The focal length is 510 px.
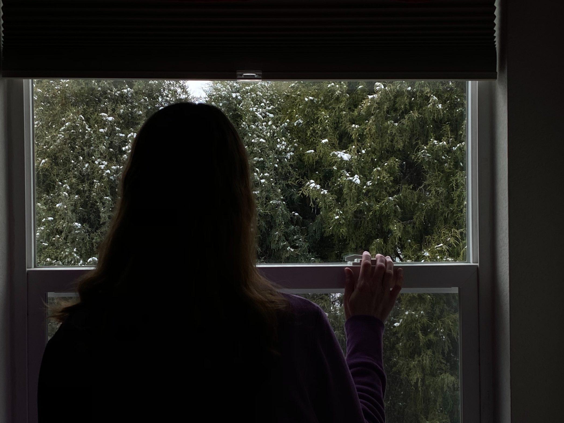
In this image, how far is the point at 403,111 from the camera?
4.72 feet

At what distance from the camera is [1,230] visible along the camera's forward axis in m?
1.31

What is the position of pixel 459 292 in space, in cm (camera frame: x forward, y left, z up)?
(145, -50, -23)

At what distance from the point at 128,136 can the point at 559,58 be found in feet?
3.86

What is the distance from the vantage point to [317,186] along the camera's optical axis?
4.67ft

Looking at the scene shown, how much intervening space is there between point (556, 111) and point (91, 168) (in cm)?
126

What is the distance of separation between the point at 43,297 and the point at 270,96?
843 mm

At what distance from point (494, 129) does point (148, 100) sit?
97 cm

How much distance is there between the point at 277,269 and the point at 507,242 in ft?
2.01

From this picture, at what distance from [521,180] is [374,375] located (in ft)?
2.19

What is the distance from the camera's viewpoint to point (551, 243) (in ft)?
4.48

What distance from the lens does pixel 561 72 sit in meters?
1.37

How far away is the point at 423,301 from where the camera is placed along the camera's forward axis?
4.76 ft

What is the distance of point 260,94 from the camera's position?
1.41m

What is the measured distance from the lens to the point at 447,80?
1.43 metres

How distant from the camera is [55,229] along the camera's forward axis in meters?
1.40

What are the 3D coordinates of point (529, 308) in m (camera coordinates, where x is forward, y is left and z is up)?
(1.36, -0.65, -0.25)

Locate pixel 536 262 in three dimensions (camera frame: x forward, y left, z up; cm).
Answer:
(136, -67, -13)
